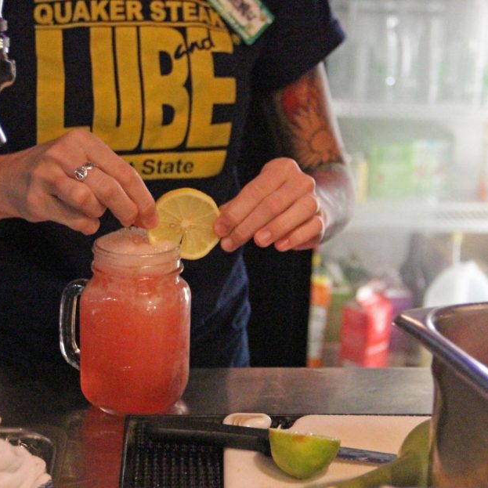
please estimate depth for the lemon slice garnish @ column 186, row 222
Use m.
1.005

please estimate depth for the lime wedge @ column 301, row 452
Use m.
0.863

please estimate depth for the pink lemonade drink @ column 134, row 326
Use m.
0.949

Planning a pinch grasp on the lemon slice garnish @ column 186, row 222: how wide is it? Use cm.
5.8

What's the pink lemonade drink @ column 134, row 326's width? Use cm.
8.4

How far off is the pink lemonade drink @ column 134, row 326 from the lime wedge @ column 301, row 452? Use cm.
16.9

